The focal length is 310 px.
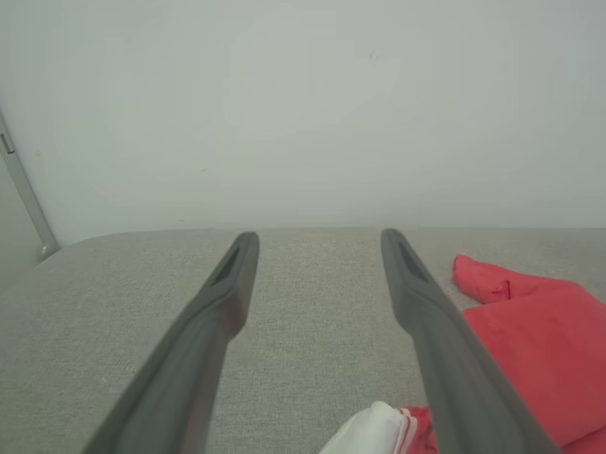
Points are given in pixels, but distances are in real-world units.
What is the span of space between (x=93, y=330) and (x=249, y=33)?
1.528ft

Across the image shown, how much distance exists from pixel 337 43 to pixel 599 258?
0.51 meters

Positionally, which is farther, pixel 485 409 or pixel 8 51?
pixel 8 51

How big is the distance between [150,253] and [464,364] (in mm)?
447

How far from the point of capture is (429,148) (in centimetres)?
57.1

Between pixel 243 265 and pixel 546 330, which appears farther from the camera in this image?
pixel 546 330

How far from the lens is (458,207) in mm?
628

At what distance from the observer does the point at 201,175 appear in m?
0.62

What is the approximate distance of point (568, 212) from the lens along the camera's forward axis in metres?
0.63

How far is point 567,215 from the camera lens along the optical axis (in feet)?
2.08

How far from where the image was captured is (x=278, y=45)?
503 mm

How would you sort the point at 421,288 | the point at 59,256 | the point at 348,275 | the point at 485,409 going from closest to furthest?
the point at 485,409 → the point at 421,288 → the point at 348,275 → the point at 59,256

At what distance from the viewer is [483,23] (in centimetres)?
47.1

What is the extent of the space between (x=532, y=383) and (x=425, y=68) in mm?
497

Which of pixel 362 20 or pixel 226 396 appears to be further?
pixel 362 20

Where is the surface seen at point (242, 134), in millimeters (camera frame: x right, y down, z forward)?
(-111, -170, 576)

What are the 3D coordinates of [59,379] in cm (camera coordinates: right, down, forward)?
(-19.9, 12.5, 26.7)

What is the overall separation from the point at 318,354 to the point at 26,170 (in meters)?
0.69

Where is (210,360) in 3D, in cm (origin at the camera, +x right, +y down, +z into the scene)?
(-2.0, 2.9, 7.0)

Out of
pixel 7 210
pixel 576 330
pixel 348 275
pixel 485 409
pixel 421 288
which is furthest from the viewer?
pixel 7 210

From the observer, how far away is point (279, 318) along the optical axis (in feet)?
1.01

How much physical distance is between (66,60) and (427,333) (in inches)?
27.03

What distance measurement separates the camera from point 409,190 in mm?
613
